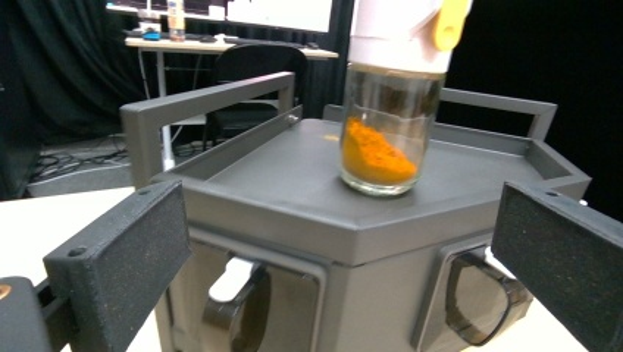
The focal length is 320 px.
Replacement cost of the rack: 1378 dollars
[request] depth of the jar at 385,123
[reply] ~193 mm
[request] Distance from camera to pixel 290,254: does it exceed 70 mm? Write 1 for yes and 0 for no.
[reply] 1
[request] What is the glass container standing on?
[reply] The grey rack's top
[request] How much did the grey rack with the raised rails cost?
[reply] The photo doesn't show what the rack cost, so I can't tell.
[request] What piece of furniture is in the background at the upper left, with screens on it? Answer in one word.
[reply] Desk
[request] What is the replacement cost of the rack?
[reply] The replacement cost of the rack is 1378 dollars.
